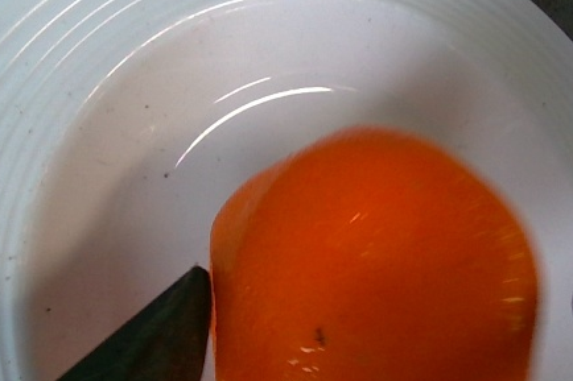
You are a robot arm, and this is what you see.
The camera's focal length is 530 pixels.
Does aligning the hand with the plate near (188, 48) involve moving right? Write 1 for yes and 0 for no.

0

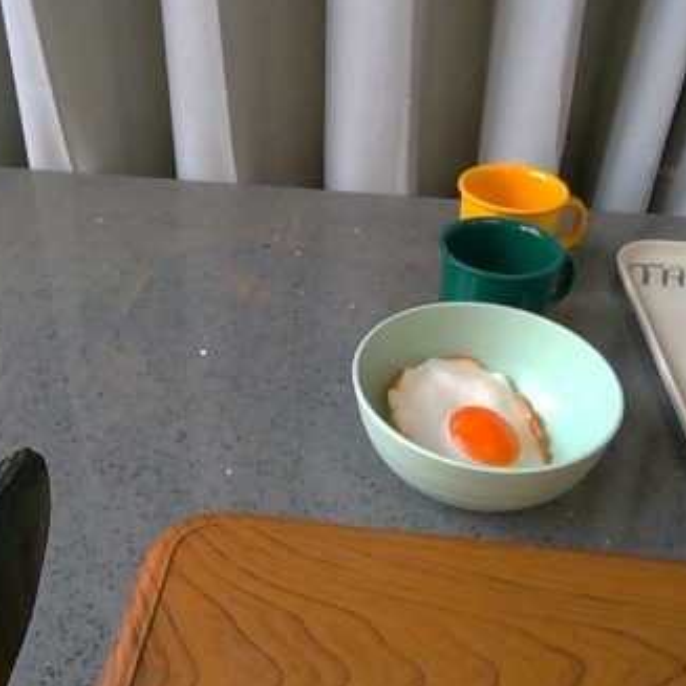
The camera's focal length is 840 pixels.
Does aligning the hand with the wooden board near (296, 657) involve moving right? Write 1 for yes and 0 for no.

0

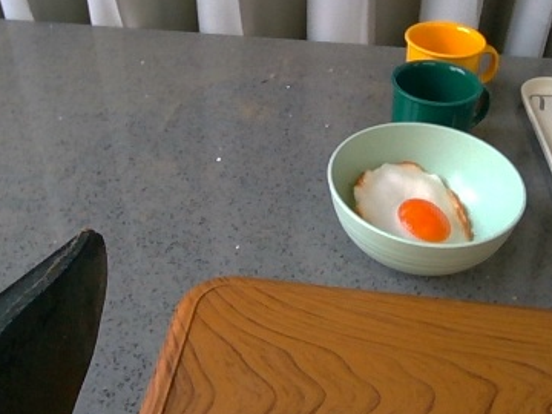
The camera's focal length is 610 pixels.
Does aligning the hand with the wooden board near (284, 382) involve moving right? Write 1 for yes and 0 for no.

0

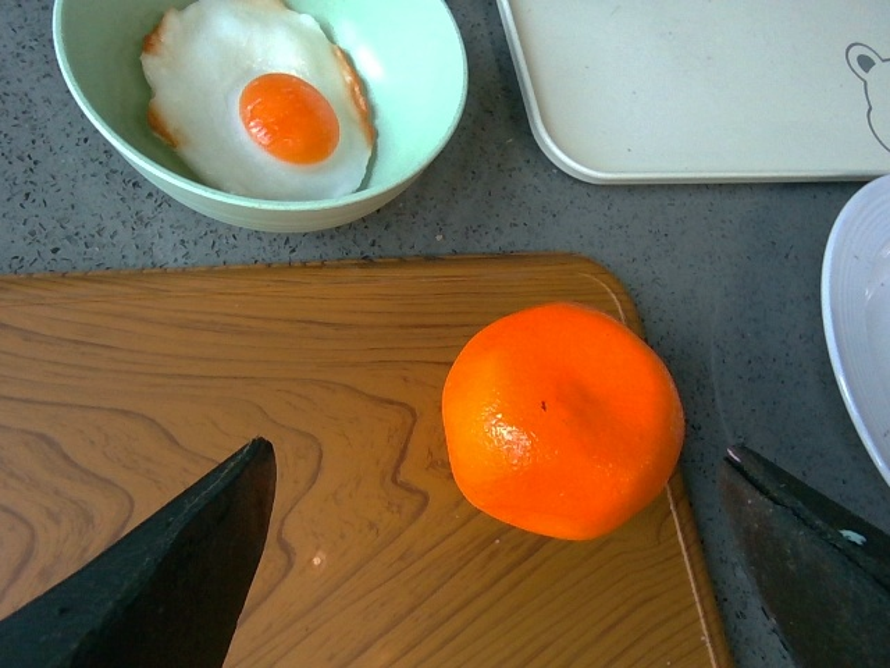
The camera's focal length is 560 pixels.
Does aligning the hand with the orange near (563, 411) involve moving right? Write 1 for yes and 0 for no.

1

